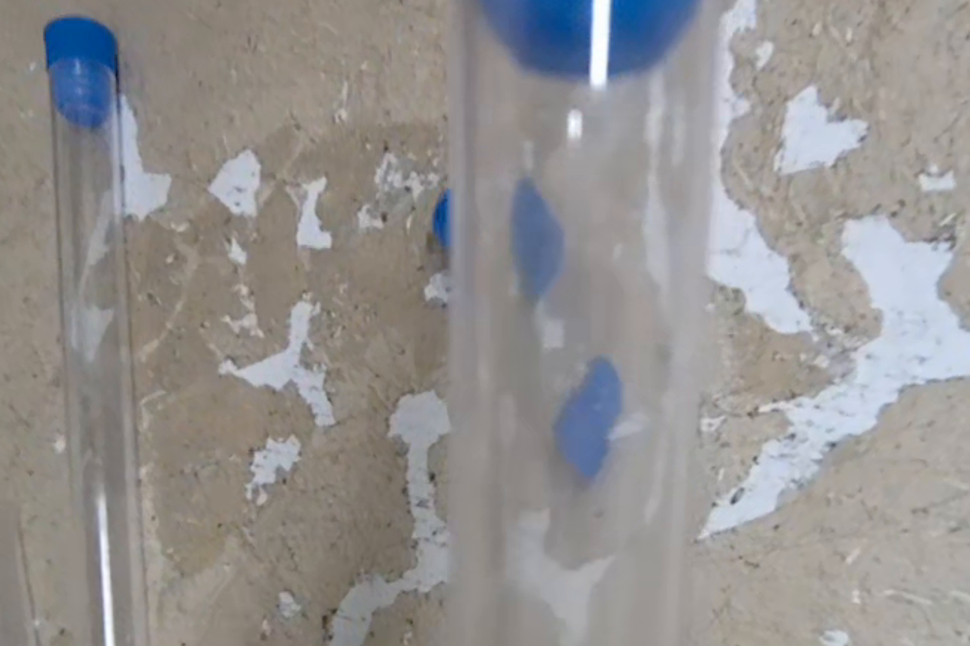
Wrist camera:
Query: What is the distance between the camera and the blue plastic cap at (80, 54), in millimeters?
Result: 237 millimetres
